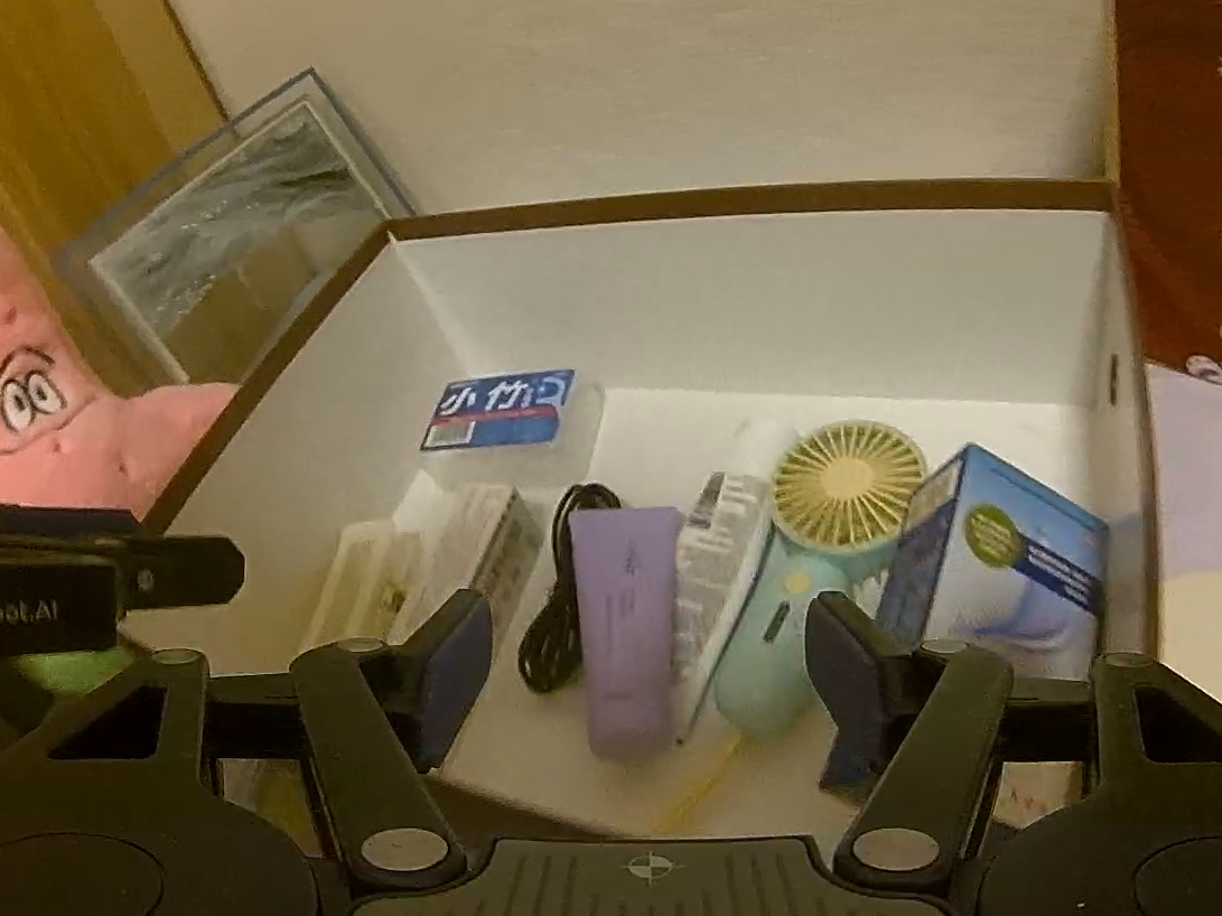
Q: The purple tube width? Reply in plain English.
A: Somewhere near 3.5 centimeters.
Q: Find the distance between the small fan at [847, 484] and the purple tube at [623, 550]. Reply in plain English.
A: I'd say 9.3 centimeters.
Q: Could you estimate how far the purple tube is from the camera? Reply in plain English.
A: Around 33.3 centimeters.
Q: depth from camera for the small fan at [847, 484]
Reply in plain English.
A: The camera is 31.0 centimeters from the small fan at [847, 484].
